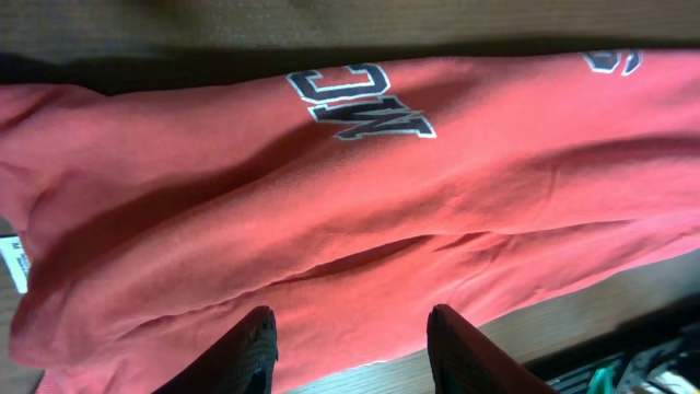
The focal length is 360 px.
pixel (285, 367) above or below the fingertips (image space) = below
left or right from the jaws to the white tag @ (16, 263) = left
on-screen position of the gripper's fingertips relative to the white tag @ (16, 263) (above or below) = below
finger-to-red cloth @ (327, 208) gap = 5.1 cm
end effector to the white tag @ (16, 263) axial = 6.3 cm
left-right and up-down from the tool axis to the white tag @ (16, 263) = left 15.6 cm, then down 2.7 cm
